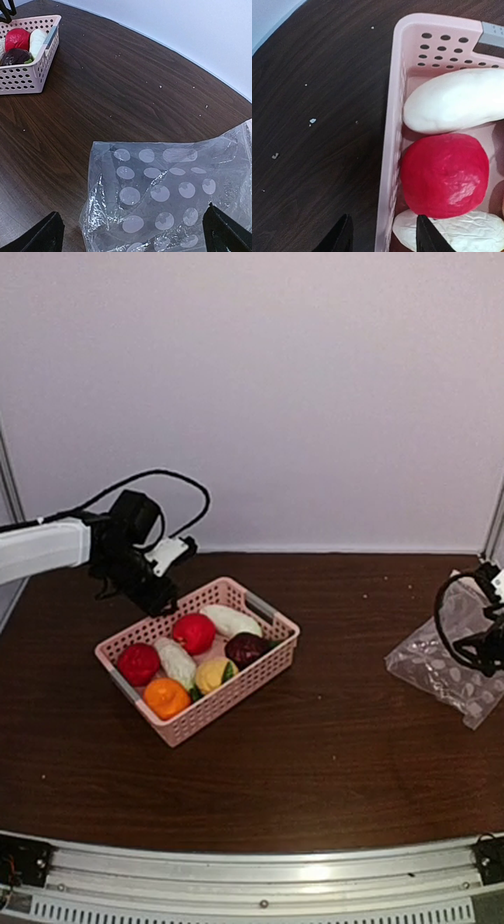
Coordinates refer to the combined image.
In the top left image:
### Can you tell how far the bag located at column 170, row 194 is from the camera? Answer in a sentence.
The depth is 9 inches.

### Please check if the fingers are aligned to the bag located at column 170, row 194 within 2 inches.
No

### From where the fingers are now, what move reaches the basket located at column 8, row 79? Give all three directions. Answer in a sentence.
The basket located at column 8, row 79 is 9 inches to the left, 2 inches up and 9 inches forward.

